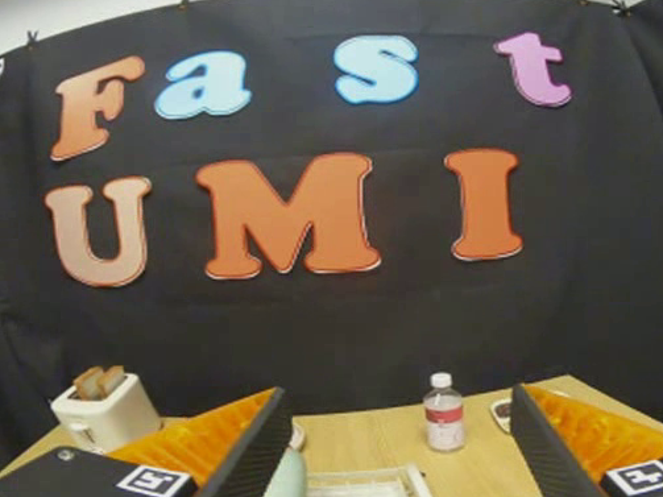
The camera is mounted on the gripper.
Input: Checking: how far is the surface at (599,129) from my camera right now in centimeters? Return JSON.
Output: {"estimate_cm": 82.0}
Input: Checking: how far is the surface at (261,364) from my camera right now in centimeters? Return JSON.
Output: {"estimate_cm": 86.6}
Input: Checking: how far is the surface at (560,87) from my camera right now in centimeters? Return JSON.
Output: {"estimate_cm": 82.2}
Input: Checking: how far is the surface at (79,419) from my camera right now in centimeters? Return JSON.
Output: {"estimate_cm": 55.4}
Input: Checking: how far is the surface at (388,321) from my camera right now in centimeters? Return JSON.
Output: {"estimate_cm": 85.2}
